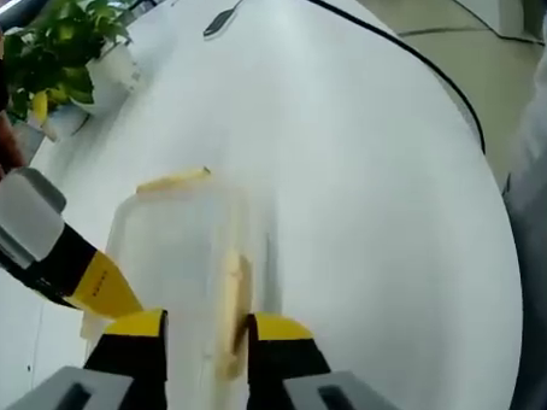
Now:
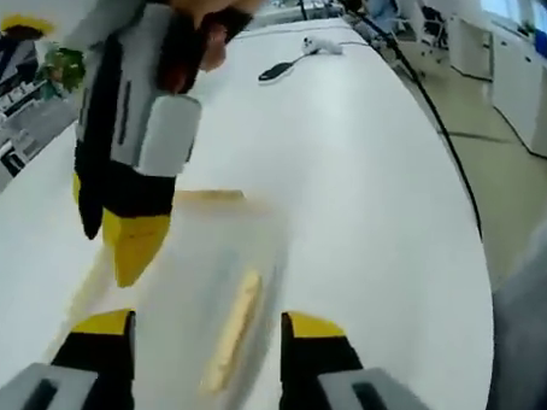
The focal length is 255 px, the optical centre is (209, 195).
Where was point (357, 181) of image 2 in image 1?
[328, 117]
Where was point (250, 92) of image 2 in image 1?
[197, 51]
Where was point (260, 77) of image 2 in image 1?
[205, 33]
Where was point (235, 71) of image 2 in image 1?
[177, 34]
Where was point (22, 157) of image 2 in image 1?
hidden
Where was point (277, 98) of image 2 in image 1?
[226, 49]
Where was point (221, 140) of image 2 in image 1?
[180, 111]
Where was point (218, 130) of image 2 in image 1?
[175, 102]
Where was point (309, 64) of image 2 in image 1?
[250, 5]
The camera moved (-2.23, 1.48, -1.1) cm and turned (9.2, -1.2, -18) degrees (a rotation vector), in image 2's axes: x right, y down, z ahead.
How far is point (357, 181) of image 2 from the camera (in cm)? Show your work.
Same point in image 1: (328, 117)
Lens distortion: too large to triangulate
Estimated depth: about 23.5 cm
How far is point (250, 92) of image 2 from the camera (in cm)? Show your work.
Same point in image 1: (197, 51)
Lens distortion: too large to triangulate
Estimated depth: about 50.7 cm
